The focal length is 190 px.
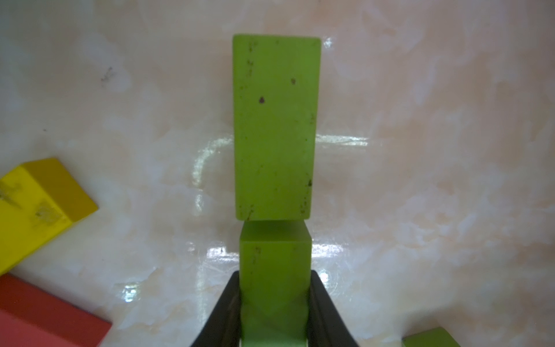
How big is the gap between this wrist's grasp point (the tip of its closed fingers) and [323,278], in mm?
37

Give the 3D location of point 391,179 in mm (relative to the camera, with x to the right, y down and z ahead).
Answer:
(64, 5, 106)

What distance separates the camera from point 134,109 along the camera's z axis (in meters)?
0.091

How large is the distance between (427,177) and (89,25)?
177mm

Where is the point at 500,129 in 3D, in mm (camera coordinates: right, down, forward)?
(122, -20, 105)

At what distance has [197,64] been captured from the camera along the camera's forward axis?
3.49 inches

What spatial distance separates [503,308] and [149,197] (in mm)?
234

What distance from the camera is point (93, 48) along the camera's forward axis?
8.5cm

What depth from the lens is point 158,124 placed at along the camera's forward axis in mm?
93

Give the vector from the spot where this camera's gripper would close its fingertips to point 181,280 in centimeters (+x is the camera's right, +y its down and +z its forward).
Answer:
(-5.3, 0.8, 1.6)

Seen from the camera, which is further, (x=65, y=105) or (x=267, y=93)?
(x=65, y=105)

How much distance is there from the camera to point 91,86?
88 mm

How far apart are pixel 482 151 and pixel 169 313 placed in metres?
0.198

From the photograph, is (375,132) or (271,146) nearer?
(271,146)

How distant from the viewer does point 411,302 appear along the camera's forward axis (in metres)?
0.124

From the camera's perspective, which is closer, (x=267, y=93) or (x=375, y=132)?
(x=267, y=93)

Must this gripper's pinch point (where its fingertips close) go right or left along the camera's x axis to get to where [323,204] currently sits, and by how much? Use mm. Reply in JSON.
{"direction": "right", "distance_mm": 27}

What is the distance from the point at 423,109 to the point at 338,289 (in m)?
0.106

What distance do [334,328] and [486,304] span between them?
0.475ft

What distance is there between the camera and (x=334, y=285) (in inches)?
4.64

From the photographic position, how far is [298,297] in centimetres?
7.7

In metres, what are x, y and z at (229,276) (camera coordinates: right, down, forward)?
(-0.026, 0.057, 0.112)

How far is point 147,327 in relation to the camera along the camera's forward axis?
11.6 cm

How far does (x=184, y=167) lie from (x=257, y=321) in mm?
72

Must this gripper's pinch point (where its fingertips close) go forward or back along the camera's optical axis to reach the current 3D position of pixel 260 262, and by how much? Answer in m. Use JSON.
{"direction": "back", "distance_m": 0.021}
